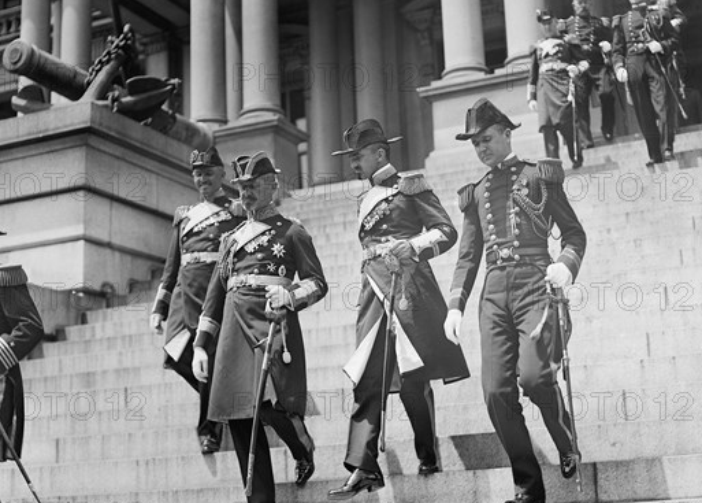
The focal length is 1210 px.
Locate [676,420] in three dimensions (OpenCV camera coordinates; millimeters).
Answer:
(1866, 964, 6939)

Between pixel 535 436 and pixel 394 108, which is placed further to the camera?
pixel 394 108

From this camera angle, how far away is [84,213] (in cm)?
1224

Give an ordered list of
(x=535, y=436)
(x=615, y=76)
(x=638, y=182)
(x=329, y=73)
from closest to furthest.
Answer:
(x=535, y=436) < (x=638, y=182) < (x=615, y=76) < (x=329, y=73)

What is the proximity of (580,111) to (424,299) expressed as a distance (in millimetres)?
7378

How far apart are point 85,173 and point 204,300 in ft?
16.3

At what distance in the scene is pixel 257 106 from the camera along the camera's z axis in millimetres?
19805

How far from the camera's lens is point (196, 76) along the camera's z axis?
21.6 metres

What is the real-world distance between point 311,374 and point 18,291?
103 inches

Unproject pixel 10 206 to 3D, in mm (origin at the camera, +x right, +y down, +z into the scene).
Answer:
(-3541, -469, 12662)

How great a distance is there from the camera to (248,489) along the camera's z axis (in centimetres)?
664

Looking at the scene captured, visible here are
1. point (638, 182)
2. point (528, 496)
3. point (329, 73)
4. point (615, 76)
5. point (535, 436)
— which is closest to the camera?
point (528, 496)

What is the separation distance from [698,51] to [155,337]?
17.8m

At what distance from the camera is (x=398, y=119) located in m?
26.0

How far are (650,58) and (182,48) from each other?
17.1 metres

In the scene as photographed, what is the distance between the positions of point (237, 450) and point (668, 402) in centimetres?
262

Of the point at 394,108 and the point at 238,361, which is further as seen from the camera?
the point at 394,108

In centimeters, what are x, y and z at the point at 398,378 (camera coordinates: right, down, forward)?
(27, 71, 677)

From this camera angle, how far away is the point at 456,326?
6.49 metres

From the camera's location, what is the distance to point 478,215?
672 cm

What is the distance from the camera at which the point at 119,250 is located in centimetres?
1270

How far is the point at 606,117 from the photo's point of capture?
15247 millimetres

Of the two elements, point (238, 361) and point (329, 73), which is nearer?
point (238, 361)
